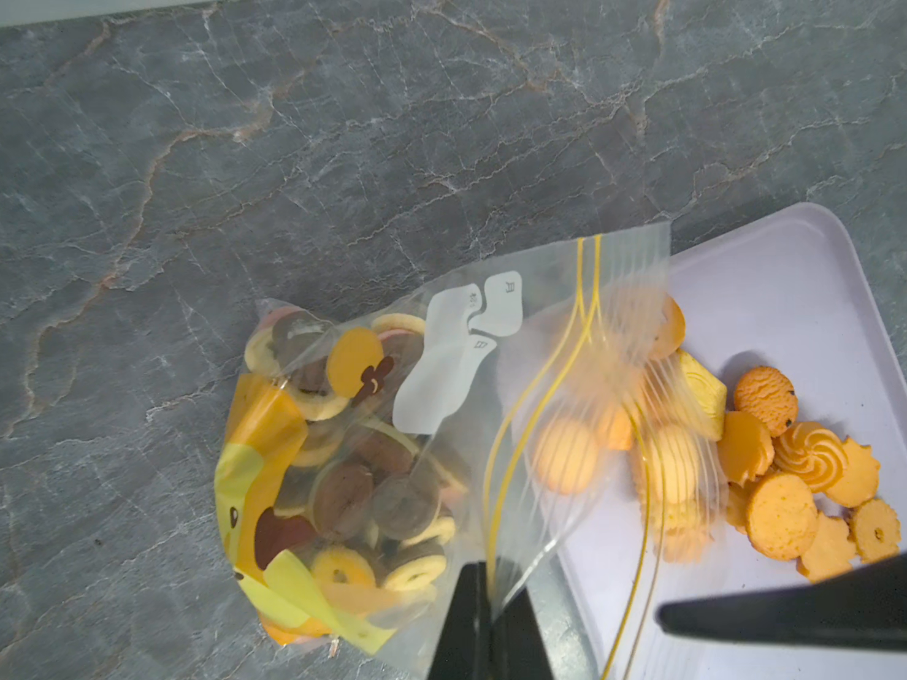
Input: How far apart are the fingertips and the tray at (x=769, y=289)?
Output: 11.1 in
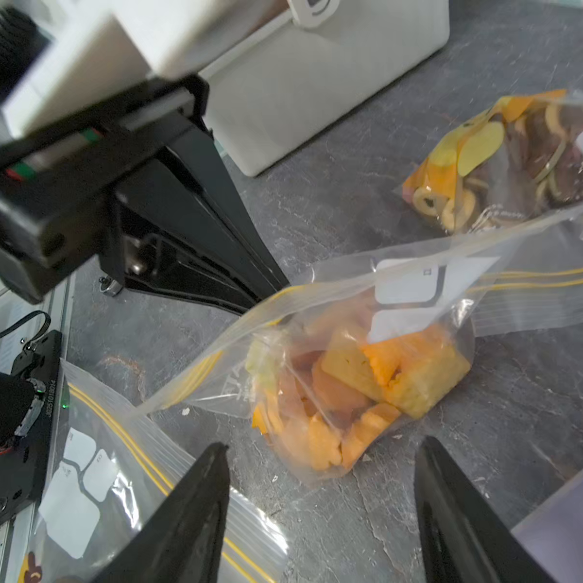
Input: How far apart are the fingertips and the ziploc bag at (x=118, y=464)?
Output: 6.4 in
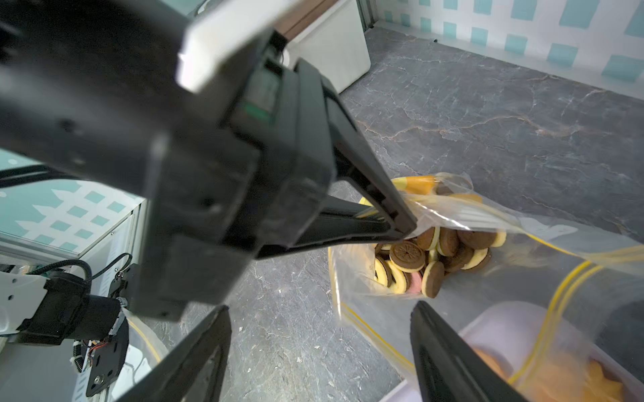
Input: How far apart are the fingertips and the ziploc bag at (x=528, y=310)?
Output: 7.7 in
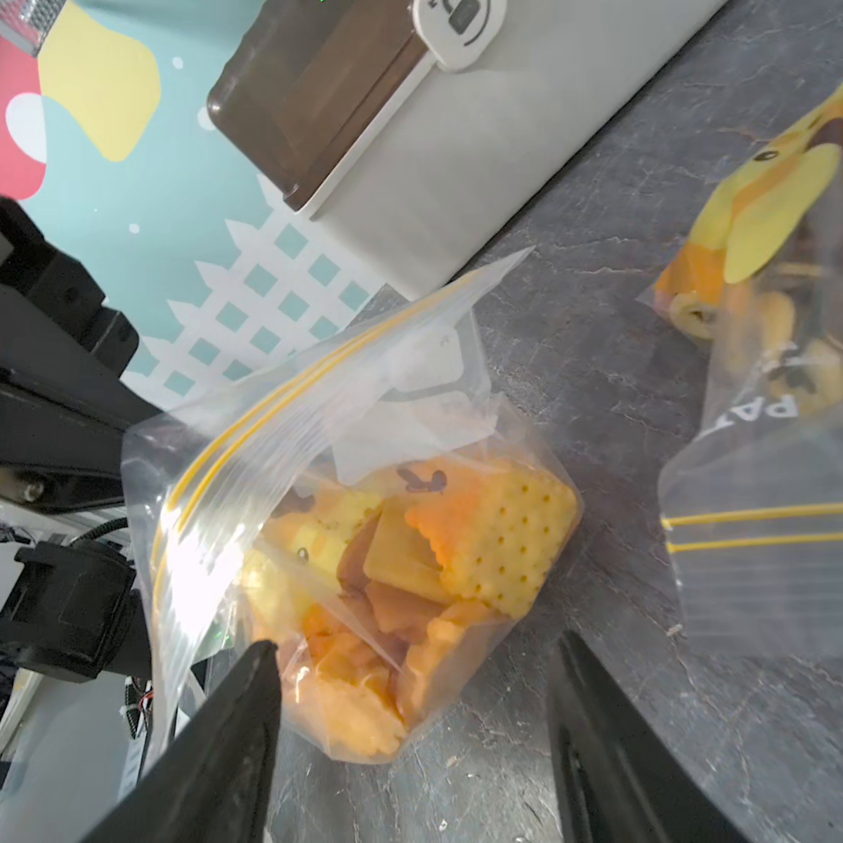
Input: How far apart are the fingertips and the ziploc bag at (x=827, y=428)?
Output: 4.3 in
